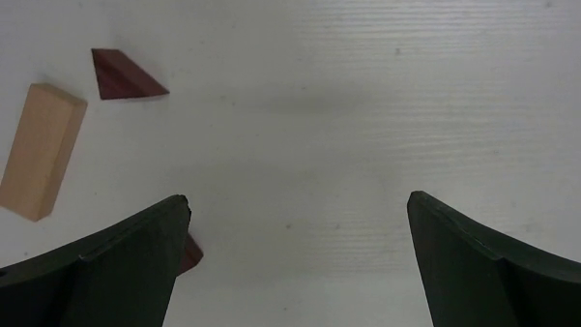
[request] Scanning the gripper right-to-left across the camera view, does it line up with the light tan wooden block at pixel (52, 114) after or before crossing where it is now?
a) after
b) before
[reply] a
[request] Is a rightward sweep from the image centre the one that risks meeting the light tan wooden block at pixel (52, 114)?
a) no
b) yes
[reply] a
